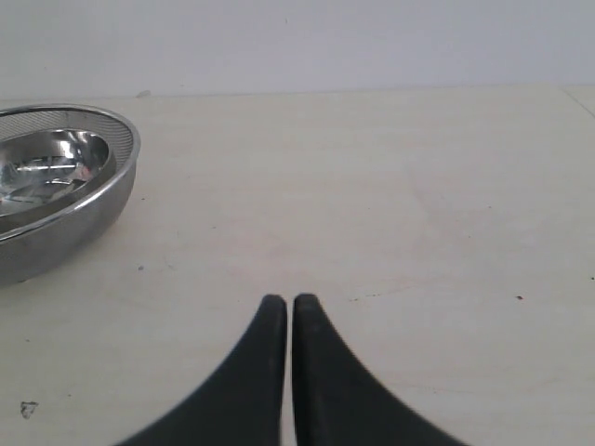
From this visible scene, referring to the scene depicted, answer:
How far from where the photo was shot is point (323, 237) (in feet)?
1.306

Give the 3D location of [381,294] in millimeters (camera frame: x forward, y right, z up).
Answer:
(342, 63, -68)

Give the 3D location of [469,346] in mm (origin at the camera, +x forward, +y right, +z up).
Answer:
(303, 113, -94)

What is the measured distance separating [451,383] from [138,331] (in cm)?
21.1

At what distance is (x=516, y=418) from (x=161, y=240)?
29.6 centimetres

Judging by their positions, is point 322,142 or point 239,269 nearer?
point 239,269

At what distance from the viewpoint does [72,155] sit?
0.429 meters

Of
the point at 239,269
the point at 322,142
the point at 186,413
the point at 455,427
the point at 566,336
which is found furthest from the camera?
the point at 322,142

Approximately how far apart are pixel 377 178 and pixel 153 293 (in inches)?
9.63

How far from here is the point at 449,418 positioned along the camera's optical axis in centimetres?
26.4

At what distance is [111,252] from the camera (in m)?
0.394

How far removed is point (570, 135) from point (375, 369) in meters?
0.396

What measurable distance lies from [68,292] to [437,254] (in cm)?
29.4

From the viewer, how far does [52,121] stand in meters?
0.452

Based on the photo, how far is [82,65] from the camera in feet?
2.110

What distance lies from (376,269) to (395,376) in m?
0.094

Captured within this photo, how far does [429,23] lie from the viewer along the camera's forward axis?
597 millimetres

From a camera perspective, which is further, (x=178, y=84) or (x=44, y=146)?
(x=178, y=84)

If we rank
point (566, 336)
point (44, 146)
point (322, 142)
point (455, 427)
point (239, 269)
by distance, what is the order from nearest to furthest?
1. point (455, 427)
2. point (566, 336)
3. point (239, 269)
4. point (44, 146)
5. point (322, 142)

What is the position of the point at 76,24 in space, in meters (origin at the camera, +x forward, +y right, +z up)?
(0.609, -0.289, 0.235)

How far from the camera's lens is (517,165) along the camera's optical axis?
0.479 metres

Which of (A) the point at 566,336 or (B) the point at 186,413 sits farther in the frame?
(A) the point at 566,336

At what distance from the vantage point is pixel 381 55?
2.045ft
